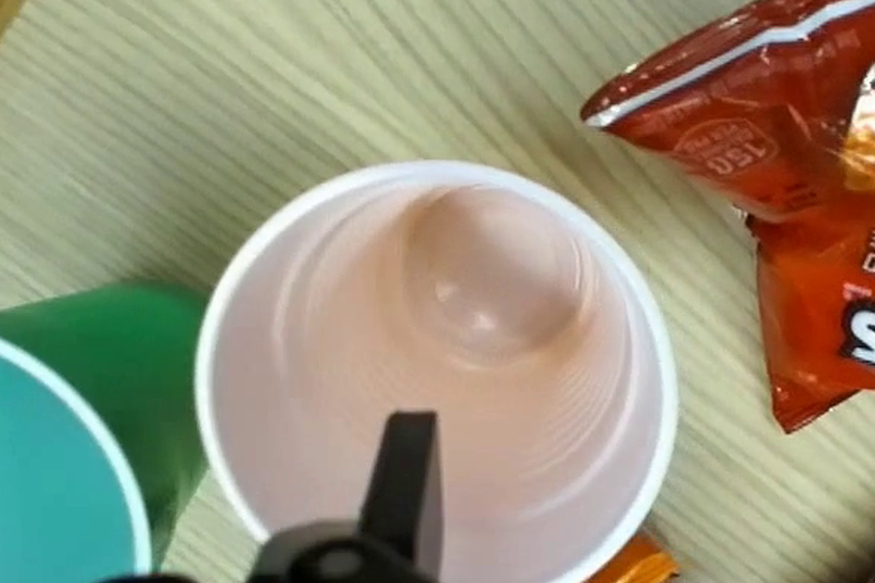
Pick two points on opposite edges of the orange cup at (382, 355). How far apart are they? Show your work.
Physical size ≈ 9.0 cm
Endpoints: (211, 304), (673, 444)
Apparent size = √((673 − 211)² + (444 − 304)²) = 483 px
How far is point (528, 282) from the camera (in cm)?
32.4
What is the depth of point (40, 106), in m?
0.32
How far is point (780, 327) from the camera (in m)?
0.29
